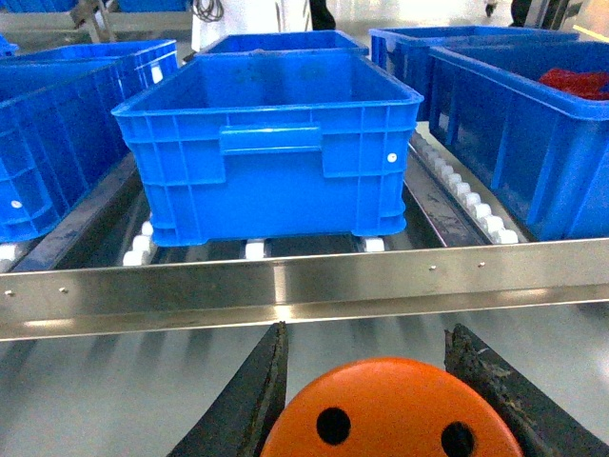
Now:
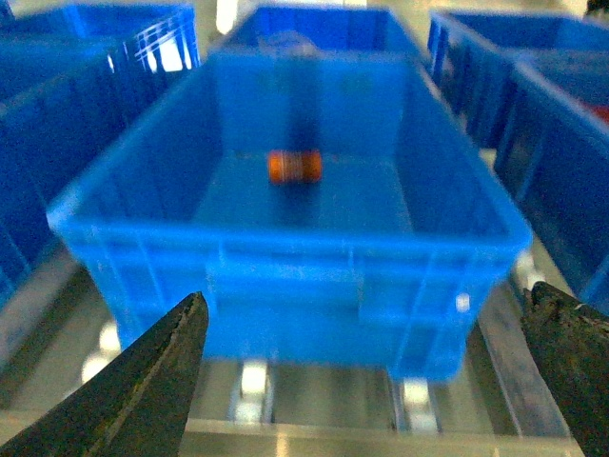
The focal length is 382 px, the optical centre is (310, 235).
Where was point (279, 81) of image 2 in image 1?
[252, 73]
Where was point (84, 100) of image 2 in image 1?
[100, 93]
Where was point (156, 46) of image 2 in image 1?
[148, 66]
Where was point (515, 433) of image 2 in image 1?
[443, 246]
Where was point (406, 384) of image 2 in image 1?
[367, 242]
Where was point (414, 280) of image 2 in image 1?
[355, 132]
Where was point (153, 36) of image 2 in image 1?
[146, 58]
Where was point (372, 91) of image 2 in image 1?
[325, 75]
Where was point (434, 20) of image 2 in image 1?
[373, 34]
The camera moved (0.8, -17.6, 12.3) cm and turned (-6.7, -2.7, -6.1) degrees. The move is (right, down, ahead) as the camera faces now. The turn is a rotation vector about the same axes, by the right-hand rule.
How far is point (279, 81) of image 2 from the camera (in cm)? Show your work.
Match in image 1: (252, 73)
Lens distortion: small
Without the rotation = (252, 73) rotated by (6.7, 2.7, 6.1) degrees = (288, 14)
Disparity in y = 14 - 81 = -67 px
Pixels from centre = 14 - 235 = -221 px
Depth = (focal length × move down - pixels from centre × move ahead) / disparity = (382 × (-17.6) - (-221) × 12.3) / (-67) = (-6723.2 - (-2718.3)) / (-67) = -4004.9 / (-67) = 59.8 cm
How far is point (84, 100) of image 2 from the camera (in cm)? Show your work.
Match in image 1: (100, 93)
Lens distortion: small
Without the rotation = (100, 93) rotated by (6.7, 2.7, 6.1) degrees = (131, 22)
Disparity in y = 22 - 100 = -78 px
Pixels from centre = 22 - 235 = -213 px
Depth = (focal length × move down - pixels from centre × move ahead) / disparity = (382 × (-17.6) - (-213) × 12.3) / (-78) = (-6723.2 - (-2619.9)) / (-78) = -4103.3 / (-78) = 52.6 cm
